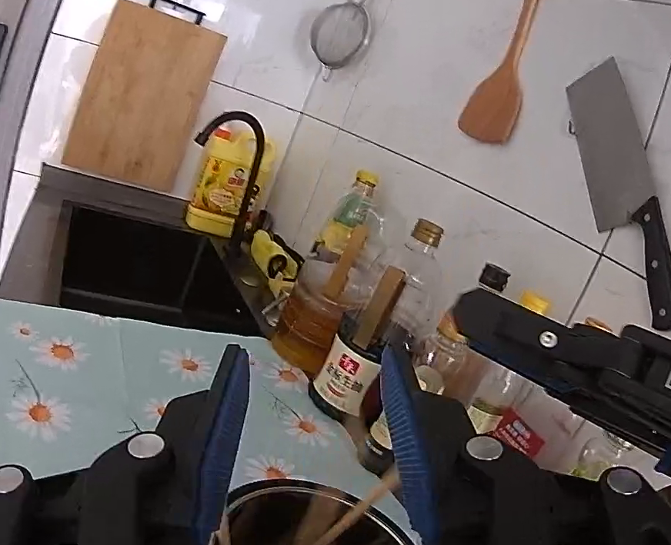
The yellow bottle located at <228, 187> lies at roughly 983 mm from the camera.
Of the surface at <546, 151> and the tan cutting board located at <143, 95>, the more distant from the viewpoint is the tan cutting board located at <143, 95>.
The distance from the camera to the surface at <236, 56> is 932 mm.
The distance from the camera to the surface at <589, 51> is 463 mm.
In this image, the depth of the surface at <528, 400> is roughly 427 mm.
The scene depth at the surface at <517, 55> is 553 mm.
Relative to the camera, the surface at <596, 274> sits at a depth of 440 mm.
